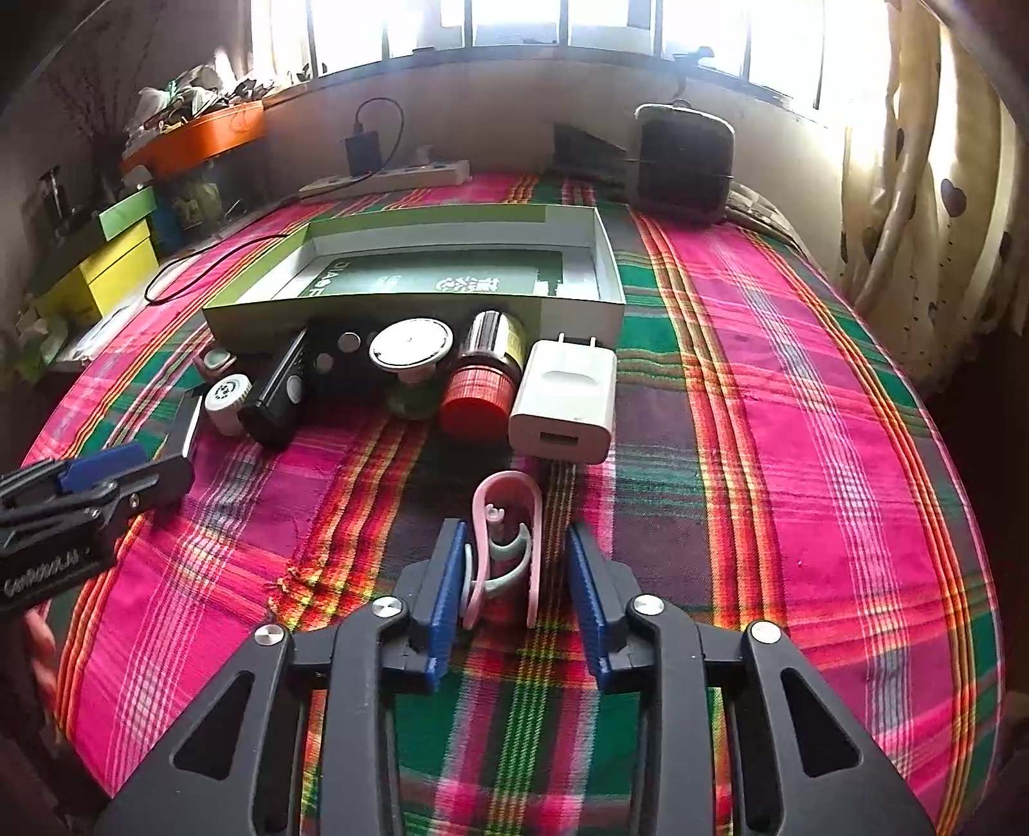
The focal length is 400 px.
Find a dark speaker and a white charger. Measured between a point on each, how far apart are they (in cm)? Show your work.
Dark speaker: at (685, 161), depth: about 31.3 cm
White charger: at (566, 399), depth: about 12.6 cm
Offset in the image plane: about 31.9 cm
Depth offset = 31.3 - 12.6 = 18.7 cm
Distance = sqrt(offset in the image plane^2 + depth offset^2) = sqrt(31.9^2 + 18.7^2) = 37.0 cm
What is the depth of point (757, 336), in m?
0.213
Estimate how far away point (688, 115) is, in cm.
28.0
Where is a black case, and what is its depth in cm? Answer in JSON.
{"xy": [277, 399], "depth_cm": 14.7}
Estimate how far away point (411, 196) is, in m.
0.423
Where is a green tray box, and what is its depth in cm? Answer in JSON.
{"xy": [411, 305], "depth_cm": 17.3}
